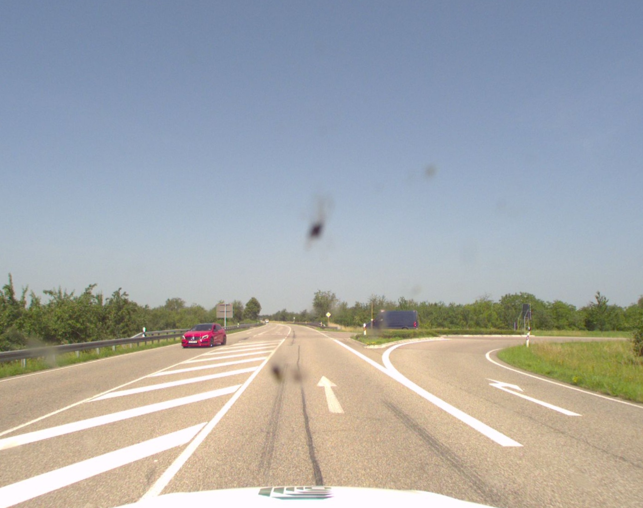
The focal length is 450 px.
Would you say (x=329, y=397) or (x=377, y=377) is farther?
(x=377, y=377)

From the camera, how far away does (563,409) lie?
26.2 feet

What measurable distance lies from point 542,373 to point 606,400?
4559 mm

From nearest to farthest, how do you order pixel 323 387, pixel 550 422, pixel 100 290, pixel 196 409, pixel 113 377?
pixel 550 422 → pixel 196 409 → pixel 323 387 → pixel 113 377 → pixel 100 290

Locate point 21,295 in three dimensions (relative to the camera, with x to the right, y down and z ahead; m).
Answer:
(-18.17, 2.41, 25.63)

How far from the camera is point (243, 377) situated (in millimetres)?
11833

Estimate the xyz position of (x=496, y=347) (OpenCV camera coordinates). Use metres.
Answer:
(10.61, 5.76, 27.77)

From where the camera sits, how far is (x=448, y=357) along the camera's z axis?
19544 millimetres

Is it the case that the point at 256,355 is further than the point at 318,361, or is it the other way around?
the point at 256,355

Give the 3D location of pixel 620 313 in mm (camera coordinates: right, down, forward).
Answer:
(39405, 8129, 62233)

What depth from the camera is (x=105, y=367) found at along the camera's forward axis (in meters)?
15.4

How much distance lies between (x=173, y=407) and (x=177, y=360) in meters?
10.9

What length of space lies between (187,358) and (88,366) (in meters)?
3.90

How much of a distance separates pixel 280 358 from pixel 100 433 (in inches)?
485

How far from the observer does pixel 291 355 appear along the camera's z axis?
19.6m

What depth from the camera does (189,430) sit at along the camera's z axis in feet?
19.5

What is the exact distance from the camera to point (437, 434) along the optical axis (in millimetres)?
5912

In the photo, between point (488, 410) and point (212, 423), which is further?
point (488, 410)

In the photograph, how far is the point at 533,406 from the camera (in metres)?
8.25

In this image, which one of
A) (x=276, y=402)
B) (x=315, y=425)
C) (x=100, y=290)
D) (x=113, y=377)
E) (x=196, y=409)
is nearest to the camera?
(x=315, y=425)

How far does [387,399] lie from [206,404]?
3.49m

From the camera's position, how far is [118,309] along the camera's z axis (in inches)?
1381

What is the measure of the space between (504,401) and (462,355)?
12771 millimetres
